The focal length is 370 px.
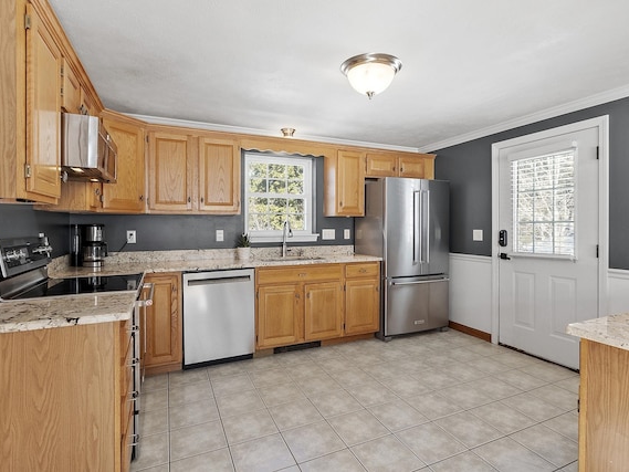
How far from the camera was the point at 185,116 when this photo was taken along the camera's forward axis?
3505mm

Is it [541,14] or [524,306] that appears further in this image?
[524,306]

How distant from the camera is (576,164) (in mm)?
2982

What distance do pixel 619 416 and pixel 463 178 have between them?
3.26 m

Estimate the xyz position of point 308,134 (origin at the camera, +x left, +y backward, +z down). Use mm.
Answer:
(56, -4104, -1138)

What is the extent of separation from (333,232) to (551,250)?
7.31ft

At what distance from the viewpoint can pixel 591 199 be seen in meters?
2.88

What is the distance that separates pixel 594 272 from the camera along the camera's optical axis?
9.42 ft

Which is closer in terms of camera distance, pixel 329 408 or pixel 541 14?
pixel 541 14

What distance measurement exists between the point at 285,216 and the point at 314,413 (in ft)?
7.36

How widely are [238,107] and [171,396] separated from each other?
93.4 inches

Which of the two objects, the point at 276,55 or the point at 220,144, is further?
the point at 220,144

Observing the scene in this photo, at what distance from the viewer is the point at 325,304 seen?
12.1 feet

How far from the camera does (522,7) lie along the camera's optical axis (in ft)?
5.63

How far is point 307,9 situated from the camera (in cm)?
177

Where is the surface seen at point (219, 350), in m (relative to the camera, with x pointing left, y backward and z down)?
(0.83, -3.26, 1.01)

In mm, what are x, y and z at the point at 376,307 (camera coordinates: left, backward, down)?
(-674, -3931, 776)

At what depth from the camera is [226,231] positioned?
3840mm

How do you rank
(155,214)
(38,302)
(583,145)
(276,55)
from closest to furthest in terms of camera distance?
(38,302) → (276,55) → (583,145) → (155,214)

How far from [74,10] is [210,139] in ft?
5.51

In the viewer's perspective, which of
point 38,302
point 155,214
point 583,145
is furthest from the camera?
point 155,214

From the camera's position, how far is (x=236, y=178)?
3.59m

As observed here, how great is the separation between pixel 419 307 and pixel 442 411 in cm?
170
